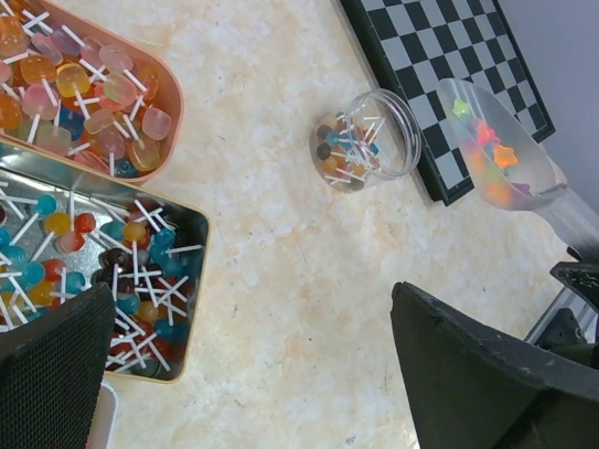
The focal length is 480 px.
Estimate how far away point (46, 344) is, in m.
0.100
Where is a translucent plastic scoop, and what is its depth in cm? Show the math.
Location: (519, 179)
Edges: (499, 207), (552, 162)
Size in the image = sqrt((552 - 499)^2 + (207 - 162)^2) = 70 px
Actual size ≈ 5.1 cm
Distance from the camera = focal length * actual size / size in the image = 480 * 5.1 / 70 = 35.0 cm
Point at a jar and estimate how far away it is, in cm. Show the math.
Location: (366, 137)
Edges: (316, 168), (413, 119)
Size in the image = sqrt((413 - 316)^2 + (168 - 119)^2) = 109 px
Actual size ≈ 11.0 cm
Distance from the camera = focal length * actual size / size in the image = 480 * 11.0 / 109 = 48.4 cm
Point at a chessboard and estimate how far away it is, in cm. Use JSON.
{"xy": [425, 15], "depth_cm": 57.6}
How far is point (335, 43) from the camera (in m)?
0.511
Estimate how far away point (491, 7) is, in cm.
67.3
